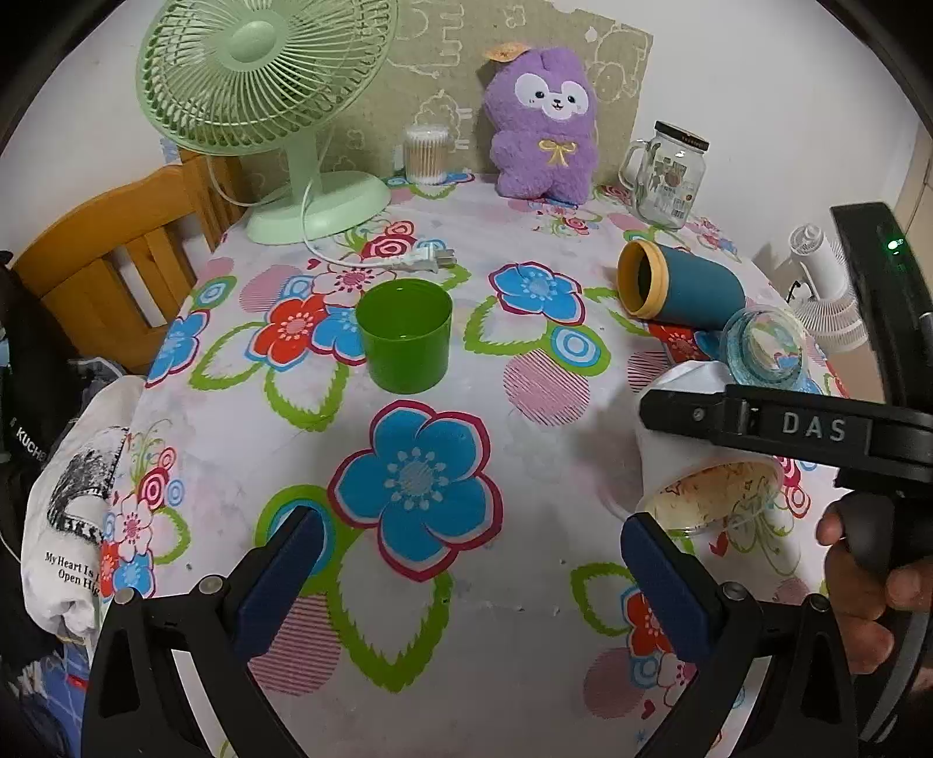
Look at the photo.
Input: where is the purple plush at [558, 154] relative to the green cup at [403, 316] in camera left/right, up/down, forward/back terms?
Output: Right 5.6 inches; up 9.3 inches; forward 4.8 inches.
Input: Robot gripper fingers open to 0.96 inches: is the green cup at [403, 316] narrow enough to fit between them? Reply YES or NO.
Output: NO.
